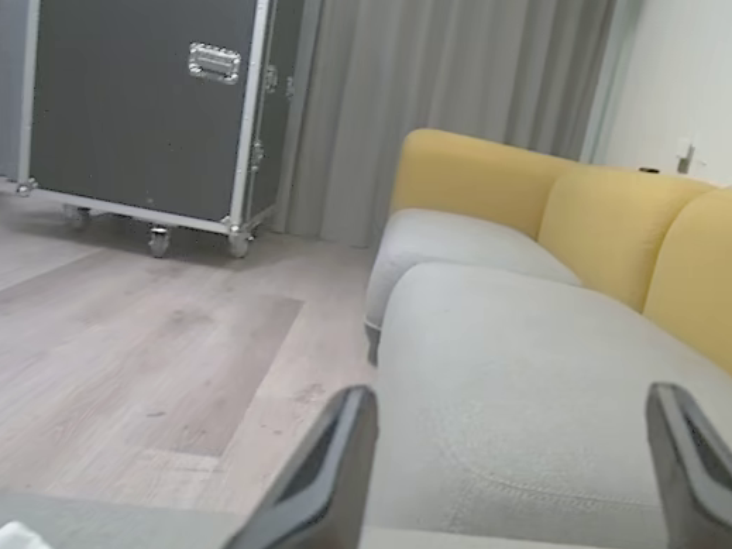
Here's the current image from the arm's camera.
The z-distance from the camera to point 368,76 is 3.57 m.
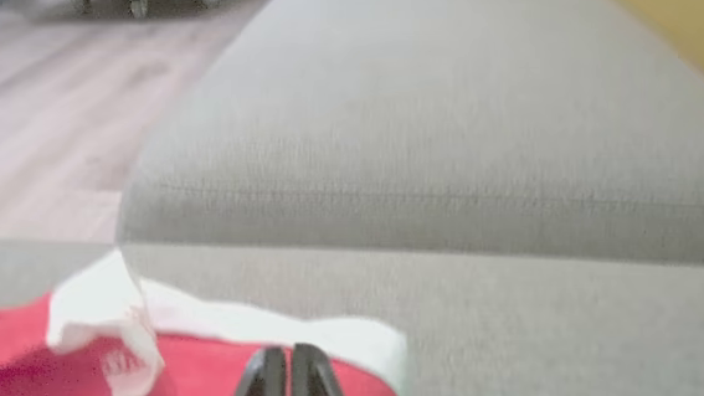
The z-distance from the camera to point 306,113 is 0.55 m.
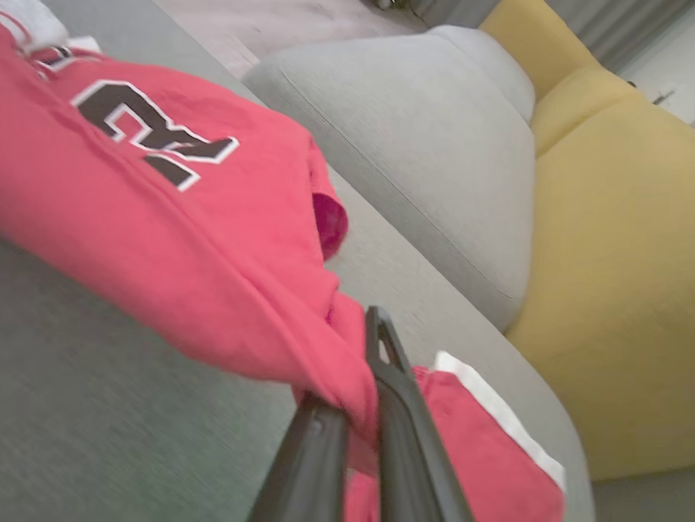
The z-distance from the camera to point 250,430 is 0.18 m.
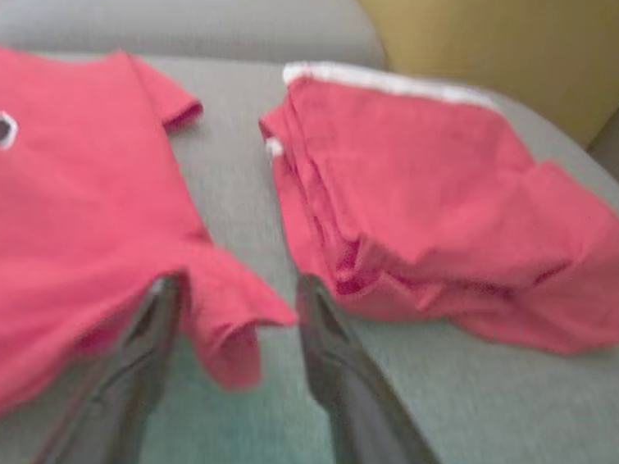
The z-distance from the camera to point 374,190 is 0.21 m.
